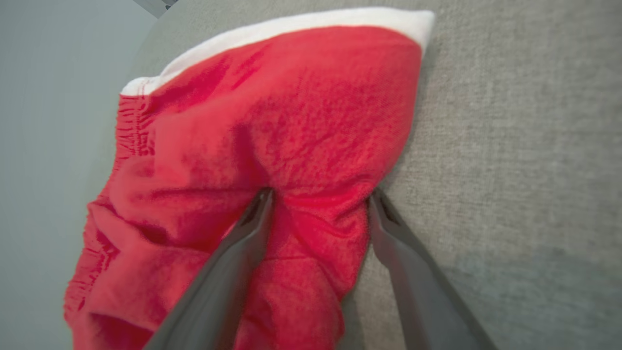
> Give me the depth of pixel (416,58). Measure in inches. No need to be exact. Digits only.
3
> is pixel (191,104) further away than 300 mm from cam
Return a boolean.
false
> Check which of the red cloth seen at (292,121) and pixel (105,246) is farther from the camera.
pixel (105,246)
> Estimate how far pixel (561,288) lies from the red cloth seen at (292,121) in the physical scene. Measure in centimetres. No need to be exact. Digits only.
9
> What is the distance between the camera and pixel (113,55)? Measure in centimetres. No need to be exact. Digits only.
69
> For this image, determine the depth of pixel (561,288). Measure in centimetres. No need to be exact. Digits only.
6
